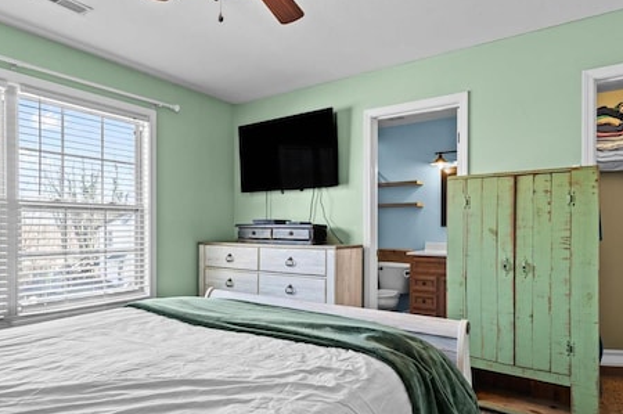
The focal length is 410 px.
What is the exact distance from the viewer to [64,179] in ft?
10.5

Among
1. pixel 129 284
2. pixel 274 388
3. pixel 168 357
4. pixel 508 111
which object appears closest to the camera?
pixel 274 388

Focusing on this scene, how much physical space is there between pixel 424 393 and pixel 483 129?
2298mm

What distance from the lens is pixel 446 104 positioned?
3.15m

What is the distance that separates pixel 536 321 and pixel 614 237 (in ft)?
5.76

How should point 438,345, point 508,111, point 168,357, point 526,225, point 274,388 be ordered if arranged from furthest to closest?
point 508,111 → point 526,225 → point 438,345 → point 168,357 → point 274,388

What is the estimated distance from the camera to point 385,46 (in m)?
3.08

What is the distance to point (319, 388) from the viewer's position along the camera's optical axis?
104 cm

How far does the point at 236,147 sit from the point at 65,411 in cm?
368

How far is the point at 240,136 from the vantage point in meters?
4.29

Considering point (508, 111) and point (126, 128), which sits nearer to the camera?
point (508, 111)

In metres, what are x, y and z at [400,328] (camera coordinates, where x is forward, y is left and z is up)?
(1.73, -0.39, -0.52)

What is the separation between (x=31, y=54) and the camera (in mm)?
3026

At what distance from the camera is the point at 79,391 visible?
109cm

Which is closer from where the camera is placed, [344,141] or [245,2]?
[245,2]

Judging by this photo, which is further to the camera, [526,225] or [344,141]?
[344,141]

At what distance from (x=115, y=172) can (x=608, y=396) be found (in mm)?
4080

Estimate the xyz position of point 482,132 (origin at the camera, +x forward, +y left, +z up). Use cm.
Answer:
(300, -126, 54)

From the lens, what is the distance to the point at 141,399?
102 cm

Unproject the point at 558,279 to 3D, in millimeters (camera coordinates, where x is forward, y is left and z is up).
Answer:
(2159, -1351, -393)

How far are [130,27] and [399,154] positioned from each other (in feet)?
10.4

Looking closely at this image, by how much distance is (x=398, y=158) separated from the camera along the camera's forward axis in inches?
200

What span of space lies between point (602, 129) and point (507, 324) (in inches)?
84.8
